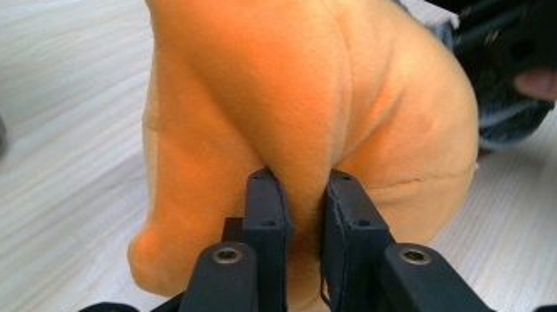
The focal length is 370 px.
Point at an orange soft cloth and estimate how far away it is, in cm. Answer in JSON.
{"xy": [306, 85], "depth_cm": 10.5}
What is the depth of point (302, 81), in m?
0.104
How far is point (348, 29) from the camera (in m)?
0.106
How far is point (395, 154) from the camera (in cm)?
11.3
